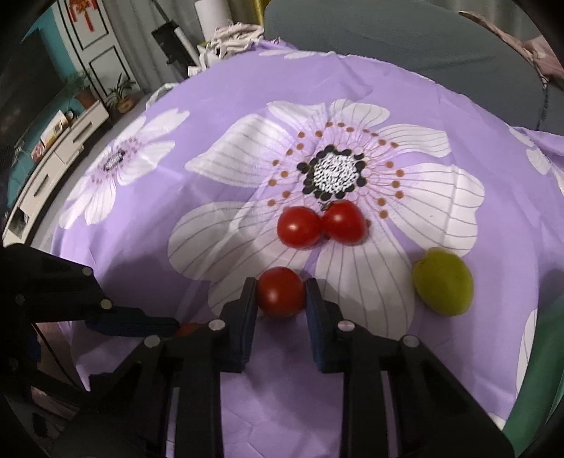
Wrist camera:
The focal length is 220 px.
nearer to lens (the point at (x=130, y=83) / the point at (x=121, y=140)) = point at (x=121, y=140)
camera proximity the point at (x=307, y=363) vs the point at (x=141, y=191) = point at (x=307, y=363)
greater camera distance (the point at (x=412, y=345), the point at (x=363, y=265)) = point at (x=363, y=265)
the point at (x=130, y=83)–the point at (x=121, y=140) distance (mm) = 2134
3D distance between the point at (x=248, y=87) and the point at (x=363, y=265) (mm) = 296
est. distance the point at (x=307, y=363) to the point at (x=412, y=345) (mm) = 64
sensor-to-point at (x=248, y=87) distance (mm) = 273
